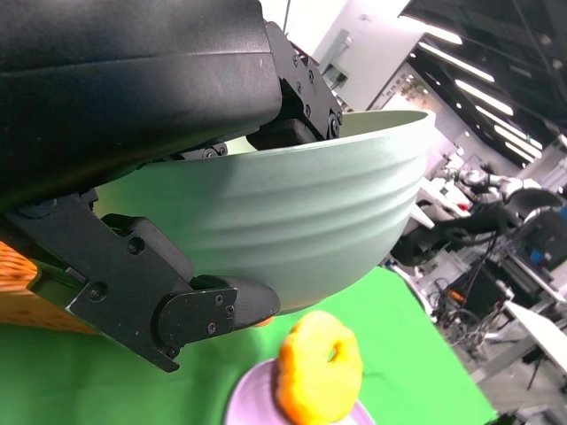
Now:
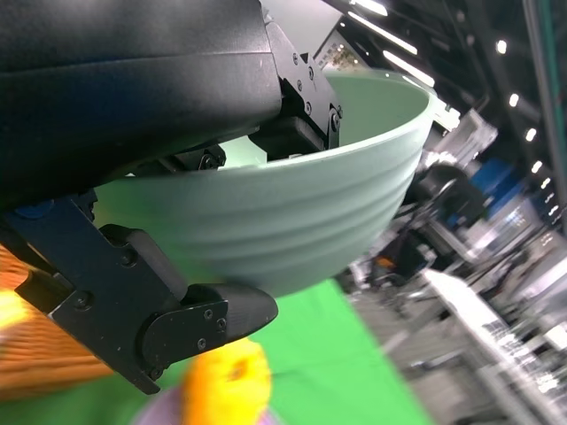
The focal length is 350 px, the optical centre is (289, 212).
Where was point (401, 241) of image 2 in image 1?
[474, 274]
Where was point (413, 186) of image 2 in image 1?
[493, 213]
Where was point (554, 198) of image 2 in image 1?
out of view
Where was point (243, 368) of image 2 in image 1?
[337, 351]
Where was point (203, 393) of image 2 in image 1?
[300, 367]
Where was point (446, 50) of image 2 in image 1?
[527, 78]
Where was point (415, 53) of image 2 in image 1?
[491, 81]
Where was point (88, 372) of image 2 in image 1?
hidden
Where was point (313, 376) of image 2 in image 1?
[399, 383]
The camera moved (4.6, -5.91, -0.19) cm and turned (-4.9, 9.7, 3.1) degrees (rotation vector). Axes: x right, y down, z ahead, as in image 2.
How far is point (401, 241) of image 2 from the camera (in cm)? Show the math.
Same point in image 1: (474, 274)
Lens distortion: small
With the camera's turn undone = (474, 274) rotated by (4.9, -9.7, -3.1) degrees = (404, 233)
Disparity in y = 233 - 241 = -8 px, too small to triangulate
Depth ≈ 287.8 cm
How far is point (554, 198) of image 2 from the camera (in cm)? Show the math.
Same point in image 1: out of view, so can't triangulate
Depth ≈ 486.2 cm
